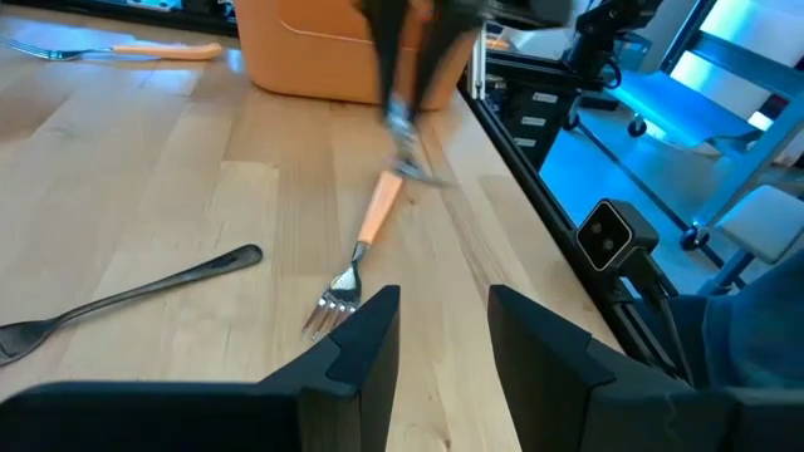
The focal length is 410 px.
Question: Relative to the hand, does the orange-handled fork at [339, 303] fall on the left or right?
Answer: Horizontally, the orange-handled fork at [339, 303] is offset from the gripper to the left.

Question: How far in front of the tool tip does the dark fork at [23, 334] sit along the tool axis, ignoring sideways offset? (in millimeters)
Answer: The remaining forward travel before the fingers are even with the dark fork at [23, 334] is 73 millimeters.

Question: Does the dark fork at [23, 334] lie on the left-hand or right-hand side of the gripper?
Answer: From the hand's current position, the dark fork at [23, 334] is to the left.

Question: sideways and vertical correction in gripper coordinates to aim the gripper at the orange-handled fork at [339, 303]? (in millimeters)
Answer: Aligning the claw with the orange-handled fork at [339, 303] in the end effector's frame takes 52 millimeters left and 74 millimeters down.

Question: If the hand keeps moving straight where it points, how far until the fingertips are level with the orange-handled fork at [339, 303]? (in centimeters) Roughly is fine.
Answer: The fingertips would draw level with the orange-handled fork at [339, 303] after a forward move of 13 centimeters.

